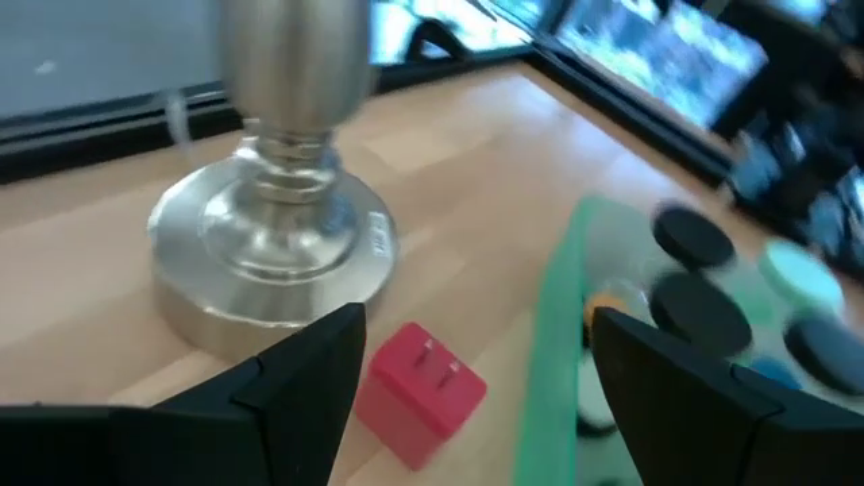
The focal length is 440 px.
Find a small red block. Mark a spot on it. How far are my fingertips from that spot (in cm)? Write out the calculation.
Where the fingertips would meet: at (476, 324), depth ≈ 11.0 cm
Small red block: at (420, 393), depth ≈ 17.4 cm
Ahead = object depth - fingertip depth = 17.4 - 11.0 = 6.4 cm
Right of the fingertips ≈ -1.6 cm
Down from the fingertips ≈ 3.9 cm
Distance = sqrt(ahead^2 + right^2 + down^2) = sqrt(6.4^2 + (-1.6)^2 + 3.9^2) = 7.7 cm
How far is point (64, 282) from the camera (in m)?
0.21
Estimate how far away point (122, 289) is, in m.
0.22
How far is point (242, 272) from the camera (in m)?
0.20
